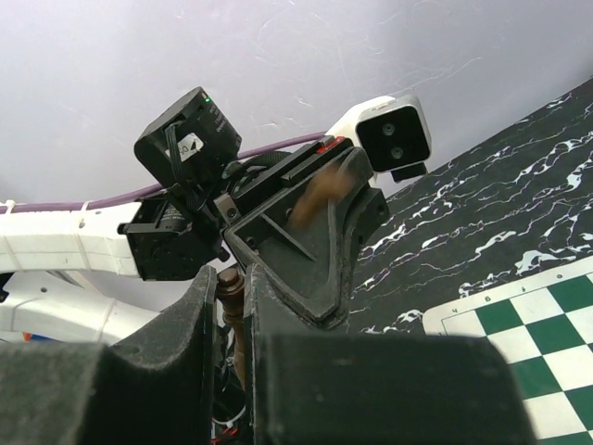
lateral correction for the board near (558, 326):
right
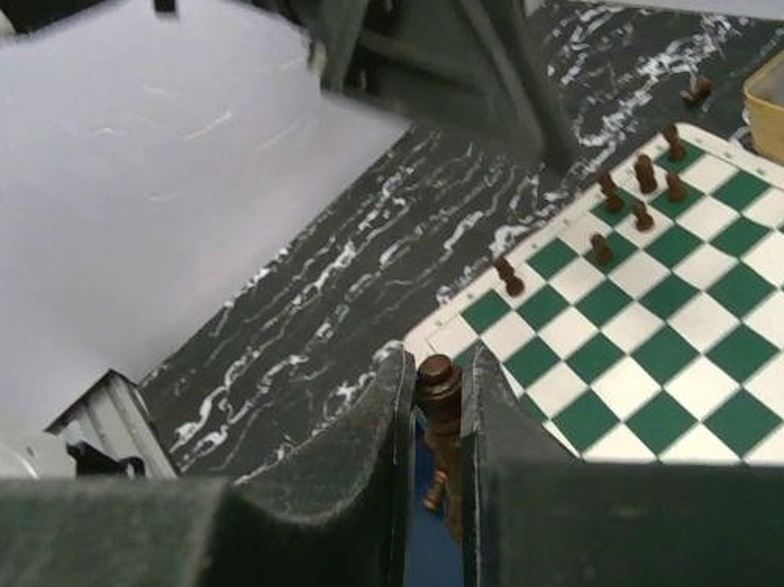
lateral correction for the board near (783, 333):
right
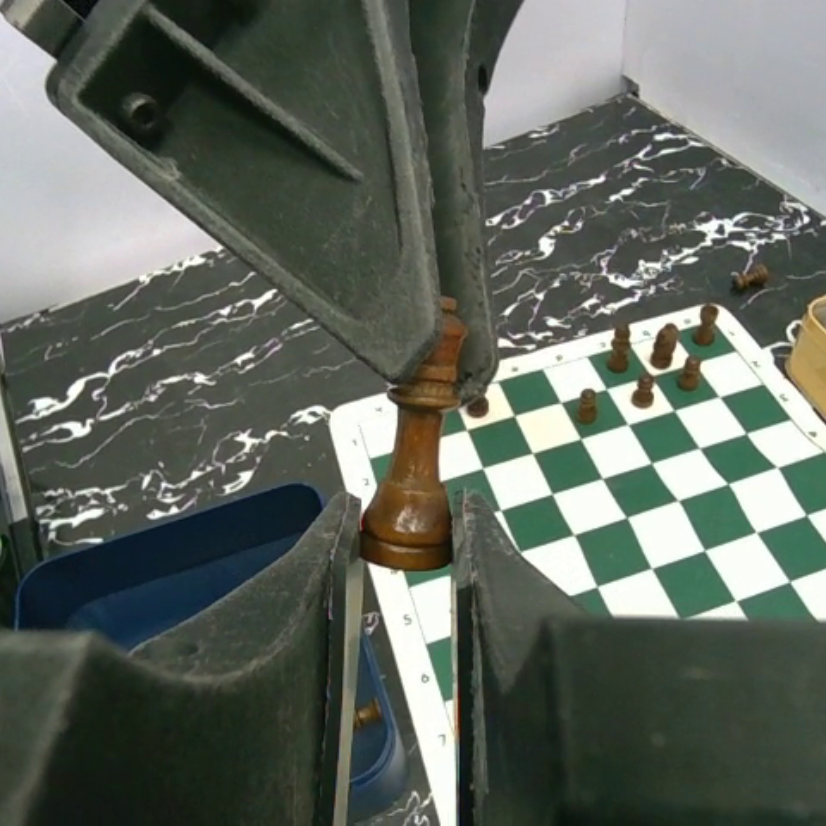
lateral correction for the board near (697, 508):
right
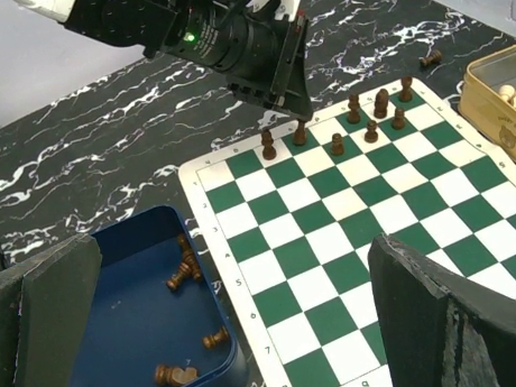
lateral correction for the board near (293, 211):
right
